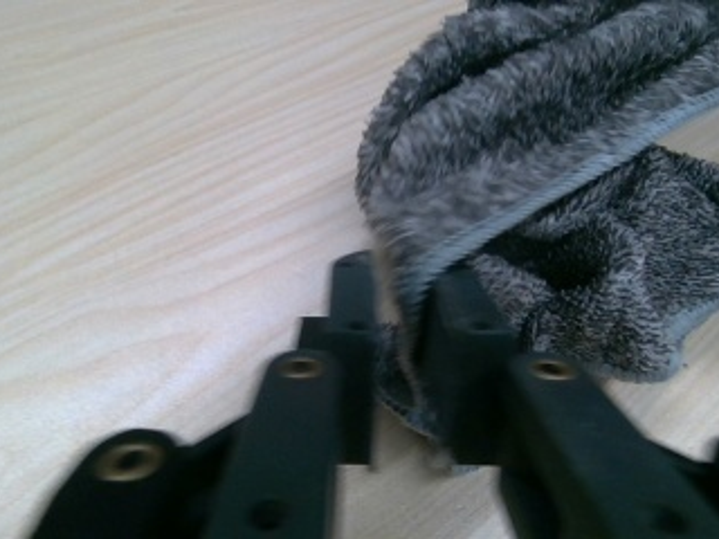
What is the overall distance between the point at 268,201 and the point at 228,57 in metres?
0.104

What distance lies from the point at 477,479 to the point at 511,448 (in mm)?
72

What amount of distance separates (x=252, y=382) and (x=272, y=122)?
125mm

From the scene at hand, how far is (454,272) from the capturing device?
9.8cm

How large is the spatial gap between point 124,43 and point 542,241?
9.11 inches

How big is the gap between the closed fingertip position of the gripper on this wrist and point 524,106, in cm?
5.7

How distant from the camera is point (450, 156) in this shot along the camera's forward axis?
11.9 centimetres

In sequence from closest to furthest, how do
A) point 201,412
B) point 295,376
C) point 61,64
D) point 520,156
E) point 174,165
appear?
point 295,376, point 520,156, point 201,412, point 174,165, point 61,64

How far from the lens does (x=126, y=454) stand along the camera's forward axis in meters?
0.061

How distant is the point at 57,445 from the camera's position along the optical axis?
134 millimetres

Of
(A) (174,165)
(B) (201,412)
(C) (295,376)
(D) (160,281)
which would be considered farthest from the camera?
(A) (174,165)

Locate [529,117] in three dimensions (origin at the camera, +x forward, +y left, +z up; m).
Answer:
(0.121, -0.042, 0.038)

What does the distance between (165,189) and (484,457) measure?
16.1 centimetres

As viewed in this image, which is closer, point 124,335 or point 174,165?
point 124,335

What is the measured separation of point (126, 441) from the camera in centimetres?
6.3

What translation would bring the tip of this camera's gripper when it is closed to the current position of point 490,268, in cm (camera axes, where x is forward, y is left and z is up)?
(2.8, -2.9, 0.8)

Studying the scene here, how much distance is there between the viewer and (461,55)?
125 mm

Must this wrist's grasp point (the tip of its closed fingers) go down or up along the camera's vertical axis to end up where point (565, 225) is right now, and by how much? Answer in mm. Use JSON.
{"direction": "up", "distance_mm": 20}

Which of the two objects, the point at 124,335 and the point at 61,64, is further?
the point at 61,64

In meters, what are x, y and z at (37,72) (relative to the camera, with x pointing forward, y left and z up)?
(0.229, 0.154, 0.094)

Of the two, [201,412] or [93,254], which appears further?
[93,254]

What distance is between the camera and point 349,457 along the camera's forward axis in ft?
0.268

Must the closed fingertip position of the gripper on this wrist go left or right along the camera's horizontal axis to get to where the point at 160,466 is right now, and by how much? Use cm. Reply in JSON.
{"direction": "left", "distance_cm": 3.3}

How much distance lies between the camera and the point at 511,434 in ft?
0.243

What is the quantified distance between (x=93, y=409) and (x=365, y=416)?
0.100 metres

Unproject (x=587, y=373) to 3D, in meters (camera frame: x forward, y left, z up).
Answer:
(0.072, -0.034, -0.016)

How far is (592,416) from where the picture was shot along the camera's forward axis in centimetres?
6.3
